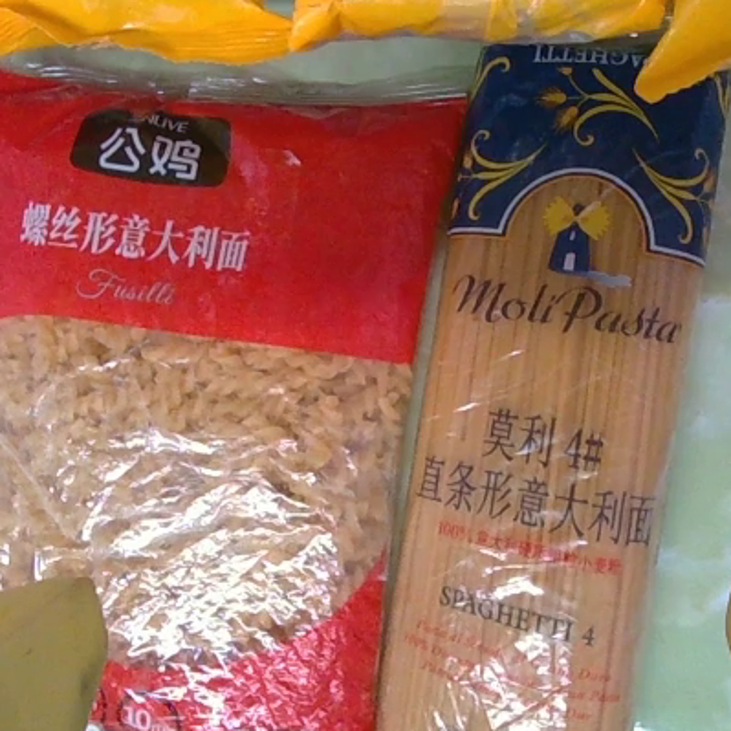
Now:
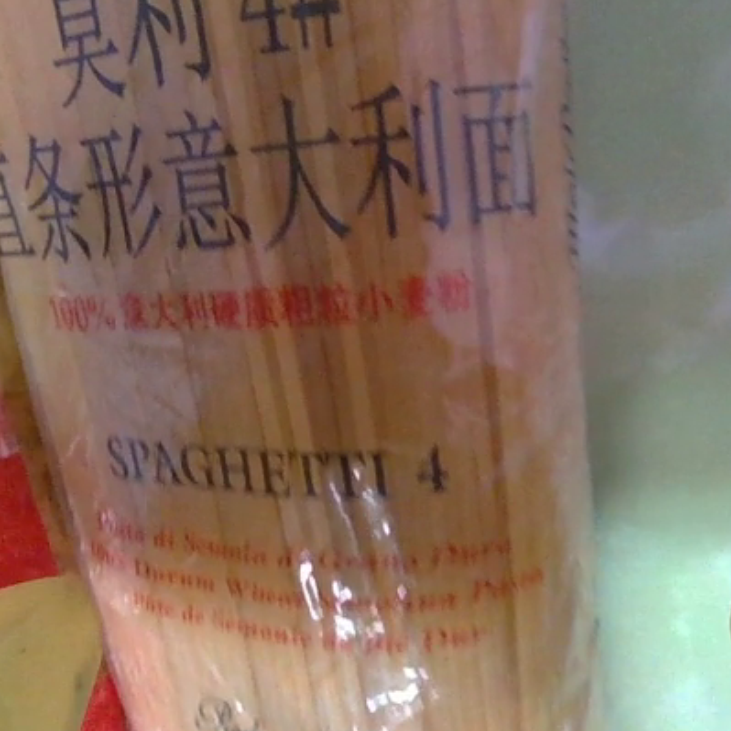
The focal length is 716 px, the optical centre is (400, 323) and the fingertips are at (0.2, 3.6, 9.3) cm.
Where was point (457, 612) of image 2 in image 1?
[582, 703]
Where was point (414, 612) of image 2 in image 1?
[565, 698]
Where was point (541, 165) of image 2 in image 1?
[653, 528]
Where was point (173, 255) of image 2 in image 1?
[509, 522]
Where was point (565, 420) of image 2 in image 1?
[640, 632]
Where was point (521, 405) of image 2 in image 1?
[626, 619]
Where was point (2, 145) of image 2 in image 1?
[445, 458]
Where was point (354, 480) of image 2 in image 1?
[557, 631]
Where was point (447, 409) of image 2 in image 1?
[600, 612]
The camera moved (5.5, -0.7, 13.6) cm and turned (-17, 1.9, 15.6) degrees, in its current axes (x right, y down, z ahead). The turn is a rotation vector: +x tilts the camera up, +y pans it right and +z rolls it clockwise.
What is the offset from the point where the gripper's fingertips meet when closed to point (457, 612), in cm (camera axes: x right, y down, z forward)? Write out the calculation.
Match in image 1: (582, 703)
Lens distortion: small
Without the rotation = (582, 703) rotated by (17, -1.9, -15.6) degrees = (600, 410)
Shift in y = 410 - 612 = -202 px
Pixels from centre = 410 - 323 = 87 px
Depth = (focal length * move down - pixels from centre * move ahead) / shift = (716 * (-0.7) - 87 * 13.6) / (-202) = (-501.2 - 1183.2) / (-202) = -1684.4 / (-202) = 8.3 cm
Right of the camera = (x - centre x) * depth / focal length = (457 - 400) * 8.3 / 716 = 0.7 cm
Down from the camera = (y - centre y) * depth / focal length = (612 - 323) * 8.3 / 716 = 3.4 cm
Offset = (right, down, depth) - fingertips = (0.7, 3.4, 8.3) - (0.2, 3.6, 9.3) = (0.5, -0.2, -1.0) cm
If I closed now, would that point be between the fingertips? yes
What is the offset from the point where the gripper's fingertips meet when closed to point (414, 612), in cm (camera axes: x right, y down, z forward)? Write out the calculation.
Match in image 1: (565, 698)
Lens distortion: small
Without the rotation = (565, 698) rotated by (17, -1.9, -15.6) degrees = (585, 411)
Shift in y = 411 - 612 = -201 px
Pixels from centre = 411 - 323 = 88 px
Depth = (focal length * move down - pixels from centre * move ahead) / shift = (716 * (-0.7) - 88 * 13.6) / (-201) = (-501.2 - 1196.8) / (-201) = -1698 / (-201) = 8.4 cm
Right of the camera = (x - centre x) * depth / focal length = (414 - 400) * 8.4 / 716 = 0.2 cm
Down from the camera = (y - centre y) * depth / focal length = (612 - 323) * 8.4 / 716 = 3.4 cm
Offset = (right, down, depth) - fingertips = (0.2, 3.4, 8.4) - (0.2, 3.6, 9.3) = (0.0, -0.2, -0.9) cm
If I closed now, would that point be between the fingertips? yes
